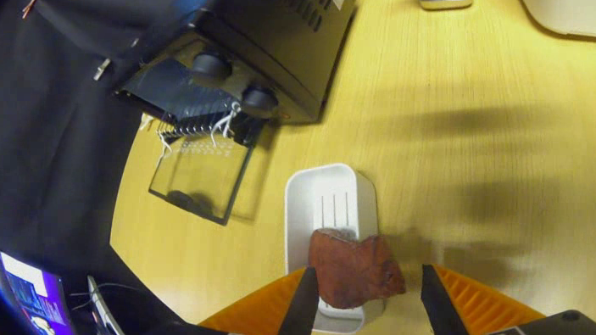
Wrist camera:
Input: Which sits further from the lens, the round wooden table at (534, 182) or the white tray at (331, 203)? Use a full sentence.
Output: From the camera's viewpoint, the farther of the white tray at (331, 203) and the round wooden table at (534, 182) is the white tray.
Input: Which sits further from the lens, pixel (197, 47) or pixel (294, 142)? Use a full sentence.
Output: From the camera's viewpoint, the farther of pixel (294, 142) and pixel (197, 47) is pixel (294, 142).
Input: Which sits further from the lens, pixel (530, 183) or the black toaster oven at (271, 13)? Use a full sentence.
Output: From the camera's viewpoint, the farther of the black toaster oven at (271, 13) and pixel (530, 183) is the black toaster oven at (271, 13).
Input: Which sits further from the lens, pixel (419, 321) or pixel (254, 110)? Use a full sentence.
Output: From the camera's viewpoint, the farther of pixel (254, 110) and pixel (419, 321) is pixel (254, 110).
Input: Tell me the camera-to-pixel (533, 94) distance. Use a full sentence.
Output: From where the picture was taken, pixel (533, 94) is about 186 mm away.
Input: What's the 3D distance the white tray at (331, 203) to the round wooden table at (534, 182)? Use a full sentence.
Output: As the crow flies, the white tray at (331, 203) to the round wooden table at (534, 182) is 190 mm.
